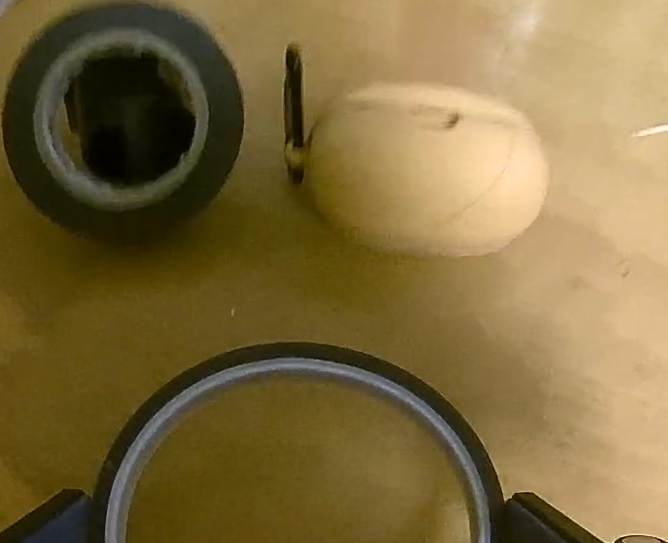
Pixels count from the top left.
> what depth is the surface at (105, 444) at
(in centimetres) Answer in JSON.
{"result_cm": 19.1}
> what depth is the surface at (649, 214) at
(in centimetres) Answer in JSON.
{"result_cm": 23.6}
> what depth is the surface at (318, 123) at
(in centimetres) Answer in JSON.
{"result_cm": 20.7}
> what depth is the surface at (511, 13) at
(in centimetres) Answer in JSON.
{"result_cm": 29.0}
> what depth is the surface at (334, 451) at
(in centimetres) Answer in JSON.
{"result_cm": 19.1}
